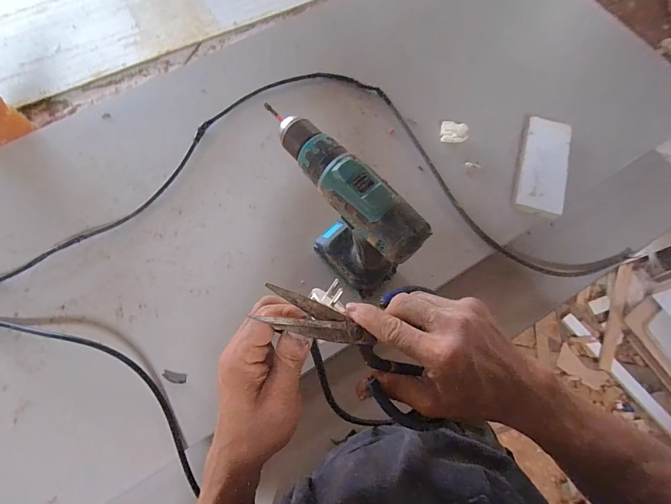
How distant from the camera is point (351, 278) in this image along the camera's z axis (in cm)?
46.8

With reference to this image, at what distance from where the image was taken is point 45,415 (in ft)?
1.522

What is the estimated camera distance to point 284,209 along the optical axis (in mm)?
551

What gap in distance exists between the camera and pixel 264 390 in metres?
0.257

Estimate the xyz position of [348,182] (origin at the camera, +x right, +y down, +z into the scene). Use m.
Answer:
(0.012, -0.064, 0.316)

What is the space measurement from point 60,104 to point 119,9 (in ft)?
0.864

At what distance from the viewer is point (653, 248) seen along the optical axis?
1.371 metres

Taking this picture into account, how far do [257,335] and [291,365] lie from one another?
3.4cm

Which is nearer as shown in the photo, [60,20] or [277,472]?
[277,472]

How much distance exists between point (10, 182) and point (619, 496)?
0.902 m

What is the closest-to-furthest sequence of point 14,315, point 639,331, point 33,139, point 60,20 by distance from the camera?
point 14,315, point 33,139, point 60,20, point 639,331

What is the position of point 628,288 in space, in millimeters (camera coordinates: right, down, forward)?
(1088, 135, 1278)

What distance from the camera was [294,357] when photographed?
0.856 ft

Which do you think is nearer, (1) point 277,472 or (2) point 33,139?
(1) point 277,472

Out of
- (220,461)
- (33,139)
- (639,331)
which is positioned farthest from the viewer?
(639,331)

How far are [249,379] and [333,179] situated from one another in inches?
7.34

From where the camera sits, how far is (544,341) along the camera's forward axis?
1251 millimetres

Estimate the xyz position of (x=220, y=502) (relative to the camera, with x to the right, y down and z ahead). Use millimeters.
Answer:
(-85, 186, 256)

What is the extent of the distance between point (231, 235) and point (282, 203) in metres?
0.096

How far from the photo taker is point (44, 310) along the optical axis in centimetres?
51.1

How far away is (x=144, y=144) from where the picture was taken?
0.588 metres

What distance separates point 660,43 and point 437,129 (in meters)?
2.065

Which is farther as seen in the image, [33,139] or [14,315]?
[33,139]
